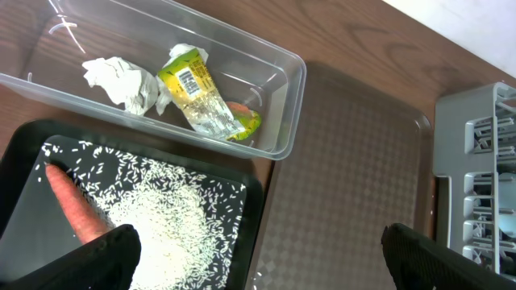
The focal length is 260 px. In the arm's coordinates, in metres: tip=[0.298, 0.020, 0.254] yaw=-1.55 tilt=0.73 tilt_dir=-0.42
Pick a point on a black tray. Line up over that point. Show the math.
Black tray: pixel (35, 132)
Where the gripper would land: (186, 207)
Gap right in the picture: about -0.171 m
Gap up in the picture: about 0.083 m
Picture right, in the arm's axes = (cos(yaw), sin(yaw)) = (cos(-1.55), sin(-1.55)) = (0.021, -1.000)
Picture up, in the arm's axes = (-sin(yaw), cos(yaw)) = (1.000, 0.021)
Move = gap right * picture right + gap up * picture up = -0.171 * (0.021, -1.000) + 0.083 * (1.000, 0.021) = (0.079, 0.173) m
Target = tip + move = (0.298, 0.020) + (0.079, 0.173) = (0.377, 0.193) m
Distance to move = sqrt(0.079^2 + 0.173^2) = 0.190 m
Already lined up (within 0.02 m)? 0.190 >= 0.02, so no
